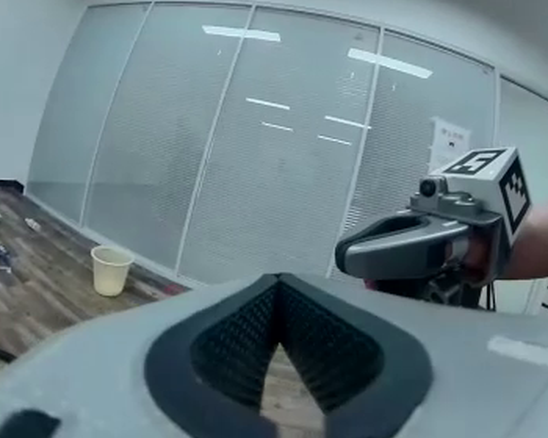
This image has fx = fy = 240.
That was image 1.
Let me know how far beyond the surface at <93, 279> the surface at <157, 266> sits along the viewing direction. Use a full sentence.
The distance from the camera to the surface at <157, 266> exceeds that to the surface at <93, 279> by 0.43m.
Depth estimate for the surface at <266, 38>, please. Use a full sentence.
Seen from the camera, the surface at <266, 38> lies at a depth of 1.50m.
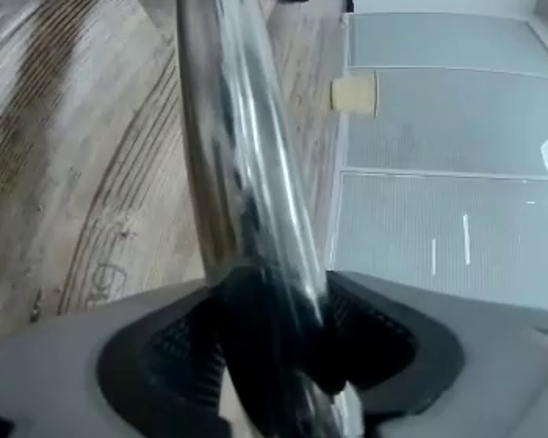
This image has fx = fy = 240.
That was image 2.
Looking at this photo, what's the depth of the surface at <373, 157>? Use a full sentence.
Judging by eye, the surface at <373, 157> is 1.54m from the camera.
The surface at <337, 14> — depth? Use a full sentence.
The distance between the lens and the surface at <337, 14> is 1.22m.
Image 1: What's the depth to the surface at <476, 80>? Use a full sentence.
The surface at <476, 80> is at a depth of 1.35m.
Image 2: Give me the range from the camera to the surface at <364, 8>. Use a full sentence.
Seen from the camera, the surface at <364, 8> lies at a depth of 2.05m.
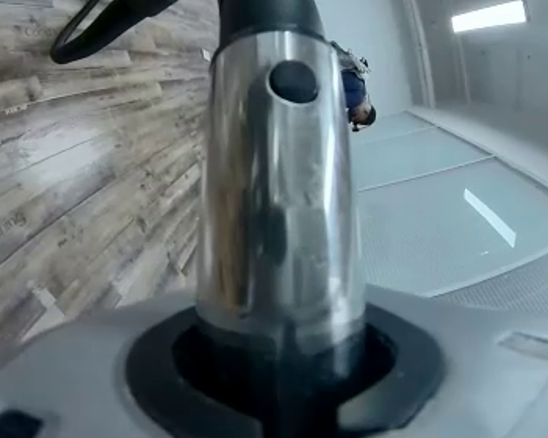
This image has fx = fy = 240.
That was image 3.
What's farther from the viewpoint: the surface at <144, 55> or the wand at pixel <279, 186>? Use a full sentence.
Between the surface at <144, 55> and the wand at pixel <279, 186>, the greater distance from the camera belongs to the surface at <144, 55>.
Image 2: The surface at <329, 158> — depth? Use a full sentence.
The surface at <329, 158> has a depth from the camera of 1.25m.
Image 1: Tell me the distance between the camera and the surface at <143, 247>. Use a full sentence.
The camera is separated from the surface at <143, 247> by 1.85m.
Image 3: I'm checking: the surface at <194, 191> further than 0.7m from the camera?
yes
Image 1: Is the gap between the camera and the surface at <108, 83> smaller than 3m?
yes
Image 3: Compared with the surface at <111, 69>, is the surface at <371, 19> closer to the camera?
no
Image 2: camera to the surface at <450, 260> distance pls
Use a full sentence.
The distance from the camera to the surface at <450, 260> is 1.22m.
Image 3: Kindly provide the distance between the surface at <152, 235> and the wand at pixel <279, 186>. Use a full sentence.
A straight line from the surface at <152, 235> to the wand at pixel <279, 186> would be 1.18m long.
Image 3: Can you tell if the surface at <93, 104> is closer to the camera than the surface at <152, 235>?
yes
